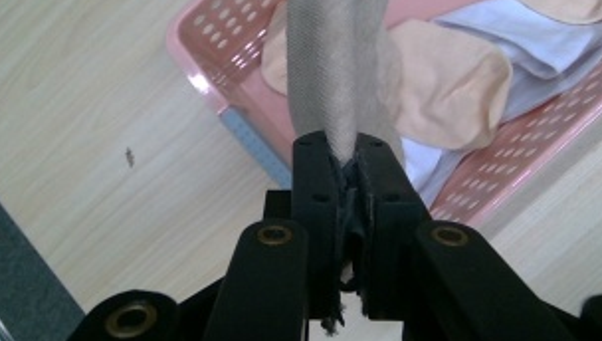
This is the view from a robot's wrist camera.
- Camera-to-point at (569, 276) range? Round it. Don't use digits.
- thirty-one centimetres
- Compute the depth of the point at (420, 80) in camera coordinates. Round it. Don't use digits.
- thirty centimetres
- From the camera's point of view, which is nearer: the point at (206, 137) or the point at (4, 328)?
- the point at (206, 137)
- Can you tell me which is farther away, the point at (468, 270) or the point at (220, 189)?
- the point at (220, 189)
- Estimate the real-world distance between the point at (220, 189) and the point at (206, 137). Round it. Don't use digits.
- four centimetres
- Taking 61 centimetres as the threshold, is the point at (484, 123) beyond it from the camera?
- no
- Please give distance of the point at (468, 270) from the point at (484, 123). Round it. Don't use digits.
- twenty-six centimetres
